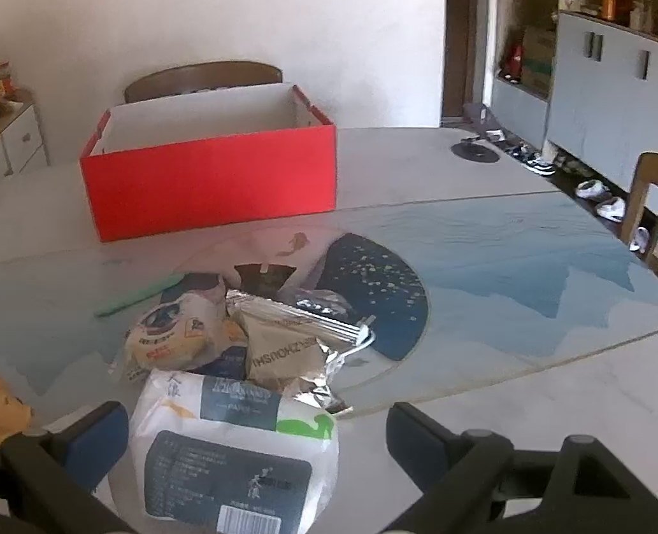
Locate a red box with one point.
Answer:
x=207, y=168
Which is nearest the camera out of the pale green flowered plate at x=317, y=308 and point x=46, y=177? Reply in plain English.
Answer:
I can't find the pale green flowered plate in this picture.
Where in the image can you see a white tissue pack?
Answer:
x=233, y=461
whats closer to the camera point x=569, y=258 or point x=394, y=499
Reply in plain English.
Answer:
Closer: point x=394, y=499
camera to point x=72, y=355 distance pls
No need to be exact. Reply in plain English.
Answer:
I'd say 35 cm.
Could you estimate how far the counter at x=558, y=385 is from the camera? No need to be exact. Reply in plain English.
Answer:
34 cm.
